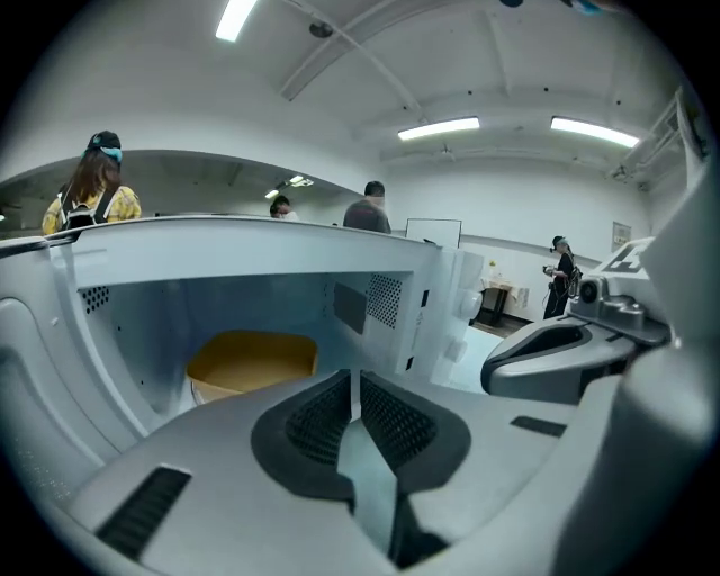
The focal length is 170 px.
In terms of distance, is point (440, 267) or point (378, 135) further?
point (378, 135)

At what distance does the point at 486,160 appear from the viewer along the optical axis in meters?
2.46

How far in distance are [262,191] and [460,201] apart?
20.415 ft

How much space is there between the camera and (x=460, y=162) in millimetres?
2795

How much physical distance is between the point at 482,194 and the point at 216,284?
4069 mm

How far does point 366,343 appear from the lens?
27.0cm

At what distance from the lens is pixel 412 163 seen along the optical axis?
137.07 inches

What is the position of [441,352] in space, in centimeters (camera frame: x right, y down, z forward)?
(11.7, 9.3, 22.2)

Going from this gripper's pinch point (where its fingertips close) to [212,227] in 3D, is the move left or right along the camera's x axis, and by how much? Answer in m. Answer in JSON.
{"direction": "left", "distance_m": 0.090}

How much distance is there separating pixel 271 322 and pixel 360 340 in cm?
19.9

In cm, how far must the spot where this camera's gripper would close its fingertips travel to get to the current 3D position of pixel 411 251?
11.7

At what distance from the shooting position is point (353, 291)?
0.29 m

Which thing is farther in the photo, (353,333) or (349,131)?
(349,131)

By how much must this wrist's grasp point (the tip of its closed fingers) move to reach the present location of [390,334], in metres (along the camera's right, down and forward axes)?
(0.034, 0.009, 0.113)

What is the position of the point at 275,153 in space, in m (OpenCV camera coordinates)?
(-1.267, -2.024, 1.997)

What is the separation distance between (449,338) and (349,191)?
378.7cm

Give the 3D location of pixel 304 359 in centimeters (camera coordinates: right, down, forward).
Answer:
(-8.8, 11.3, 25.1)

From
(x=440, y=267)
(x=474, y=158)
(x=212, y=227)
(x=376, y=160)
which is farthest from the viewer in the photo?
(x=376, y=160)

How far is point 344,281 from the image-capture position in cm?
31.8

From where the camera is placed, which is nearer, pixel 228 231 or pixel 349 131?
pixel 228 231

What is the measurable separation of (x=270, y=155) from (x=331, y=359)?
2.96 metres

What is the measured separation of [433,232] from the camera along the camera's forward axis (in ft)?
11.04

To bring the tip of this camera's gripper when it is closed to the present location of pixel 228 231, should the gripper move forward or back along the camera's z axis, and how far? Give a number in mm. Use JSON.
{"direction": "back", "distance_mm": 30}

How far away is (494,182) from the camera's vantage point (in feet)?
8.13

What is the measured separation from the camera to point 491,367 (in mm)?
84

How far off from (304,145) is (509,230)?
12.883ft

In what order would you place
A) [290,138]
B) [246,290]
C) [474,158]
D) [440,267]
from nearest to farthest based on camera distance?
[440,267] → [246,290] → [290,138] → [474,158]
